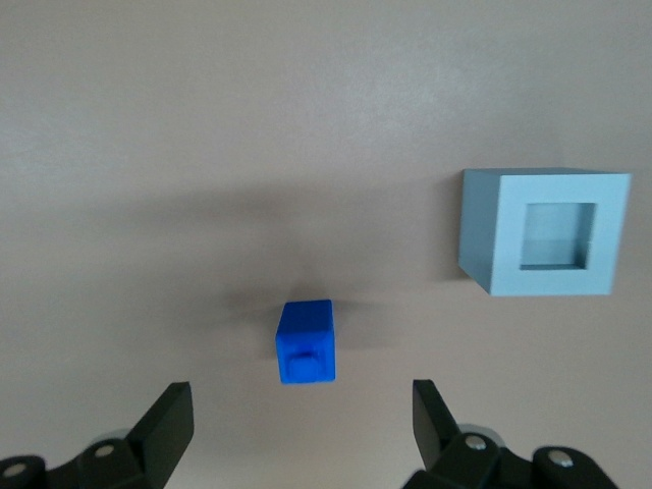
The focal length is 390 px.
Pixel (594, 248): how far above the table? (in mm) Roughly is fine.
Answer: Its height is 79 millimetres.
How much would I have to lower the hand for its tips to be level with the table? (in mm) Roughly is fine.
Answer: The drop is 218 millimetres.
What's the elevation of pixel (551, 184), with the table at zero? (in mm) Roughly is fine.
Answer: It's 79 millimetres up.
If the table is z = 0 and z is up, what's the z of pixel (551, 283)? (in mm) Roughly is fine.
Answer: It's 79 millimetres up.
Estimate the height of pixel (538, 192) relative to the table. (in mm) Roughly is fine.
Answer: It's 79 millimetres up.
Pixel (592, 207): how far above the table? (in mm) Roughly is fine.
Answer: It's 76 millimetres up.
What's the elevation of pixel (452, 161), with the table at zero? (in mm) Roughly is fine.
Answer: Its height is 0 millimetres.
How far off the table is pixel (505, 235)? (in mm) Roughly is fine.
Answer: Its height is 78 millimetres.
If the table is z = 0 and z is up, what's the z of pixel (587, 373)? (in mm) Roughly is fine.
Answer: Its height is 0 millimetres.
